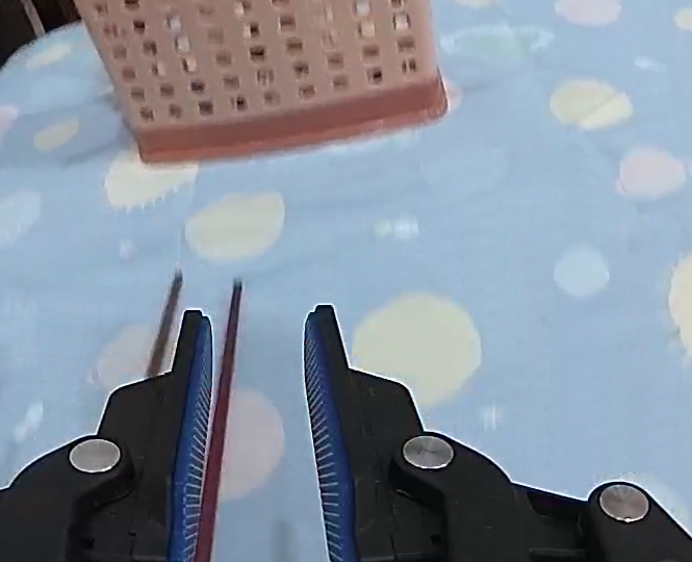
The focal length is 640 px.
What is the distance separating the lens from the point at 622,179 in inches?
11.63

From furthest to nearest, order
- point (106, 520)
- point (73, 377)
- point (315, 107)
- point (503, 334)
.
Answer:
point (315, 107) > point (73, 377) > point (503, 334) > point (106, 520)

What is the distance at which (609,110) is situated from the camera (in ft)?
1.07

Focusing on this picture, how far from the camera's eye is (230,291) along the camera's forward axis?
297 millimetres

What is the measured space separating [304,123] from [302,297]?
0.11 metres

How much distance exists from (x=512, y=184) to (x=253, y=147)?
0.483ft

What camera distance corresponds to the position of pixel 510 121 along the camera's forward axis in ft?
1.11

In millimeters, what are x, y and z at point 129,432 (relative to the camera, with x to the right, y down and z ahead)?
(-30, 22, 87)

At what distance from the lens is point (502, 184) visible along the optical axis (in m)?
0.31

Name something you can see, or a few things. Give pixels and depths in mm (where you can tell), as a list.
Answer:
- pink perforated utensil holder (253, 25): 306 mm
- chopstick (227, 389)

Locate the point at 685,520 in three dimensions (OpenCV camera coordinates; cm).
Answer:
(12.0, 8.8, 19.4)

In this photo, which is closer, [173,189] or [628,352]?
[628,352]

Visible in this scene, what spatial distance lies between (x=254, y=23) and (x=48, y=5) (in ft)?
1.84

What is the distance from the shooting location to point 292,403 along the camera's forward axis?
25.6 cm

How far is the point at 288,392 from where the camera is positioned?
0.26 meters

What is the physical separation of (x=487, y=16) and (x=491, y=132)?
0.421 feet

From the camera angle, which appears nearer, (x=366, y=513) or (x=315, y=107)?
(x=366, y=513)

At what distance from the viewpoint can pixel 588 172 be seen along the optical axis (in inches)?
11.92
